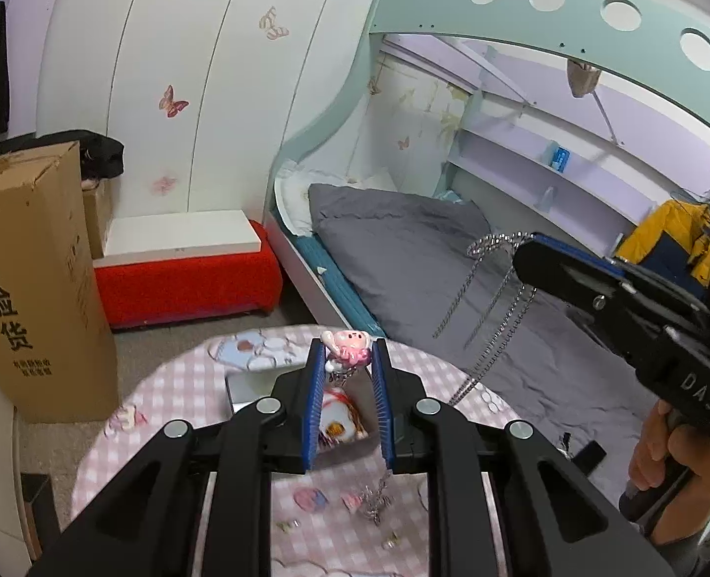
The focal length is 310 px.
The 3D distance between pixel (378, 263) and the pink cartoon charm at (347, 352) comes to 932 mm.
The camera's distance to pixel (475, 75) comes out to 1417 mm.
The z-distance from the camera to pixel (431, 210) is 1449 mm.
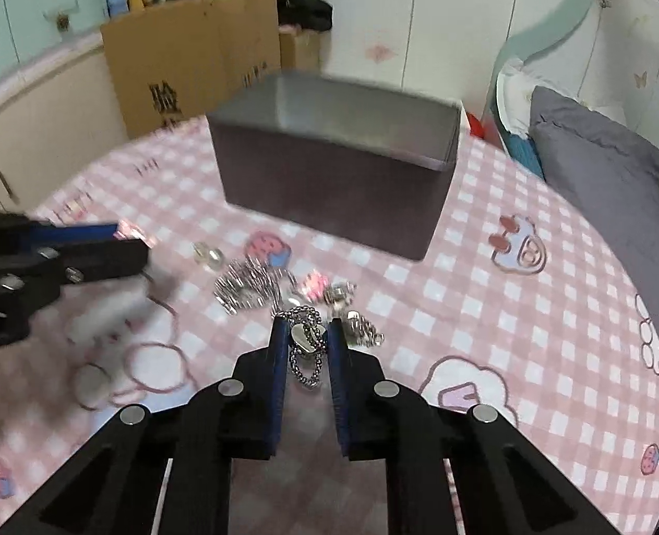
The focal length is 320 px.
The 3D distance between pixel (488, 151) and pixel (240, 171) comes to 234 mm.
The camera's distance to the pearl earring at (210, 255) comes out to 184 mm.
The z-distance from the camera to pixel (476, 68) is 1027 mm.
